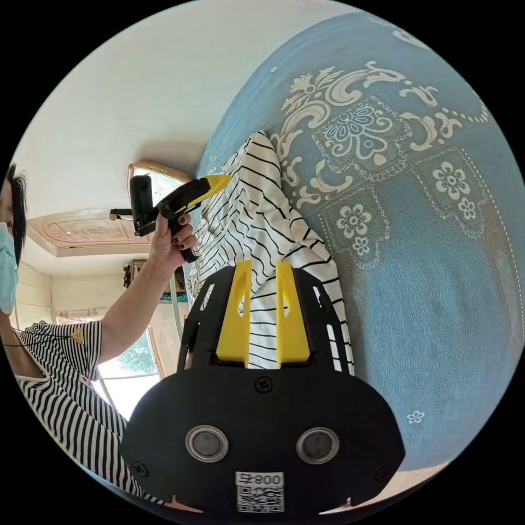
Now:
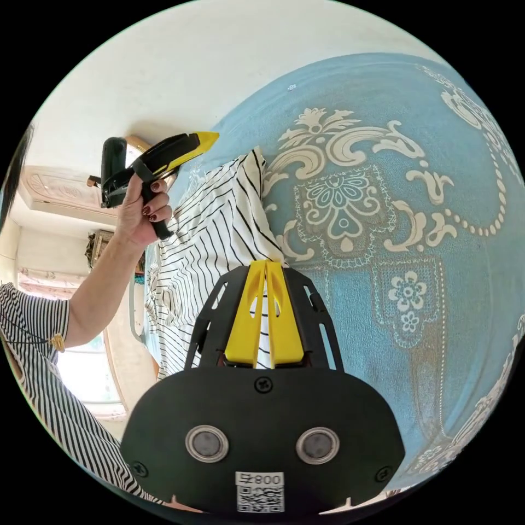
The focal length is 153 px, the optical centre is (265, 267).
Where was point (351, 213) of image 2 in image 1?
[370, 134]
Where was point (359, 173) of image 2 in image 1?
[362, 105]
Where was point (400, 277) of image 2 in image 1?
[438, 169]
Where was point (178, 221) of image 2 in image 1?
[208, 220]
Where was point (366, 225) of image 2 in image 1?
[387, 138]
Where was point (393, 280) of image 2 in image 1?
[434, 174]
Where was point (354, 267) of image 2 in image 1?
[395, 175]
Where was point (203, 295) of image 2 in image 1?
hidden
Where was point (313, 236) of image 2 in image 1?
[345, 165]
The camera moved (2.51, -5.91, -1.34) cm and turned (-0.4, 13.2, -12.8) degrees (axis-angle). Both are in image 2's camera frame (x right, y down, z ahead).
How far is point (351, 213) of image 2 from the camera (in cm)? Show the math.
In image 1: (370, 134)
Lens distortion: too large to triangulate
Depth ≈ 13.8 cm
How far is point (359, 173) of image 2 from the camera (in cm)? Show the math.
In image 1: (362, 105)
Lens distortion: too large to triangulate
Depth ≈ 13.2 cm
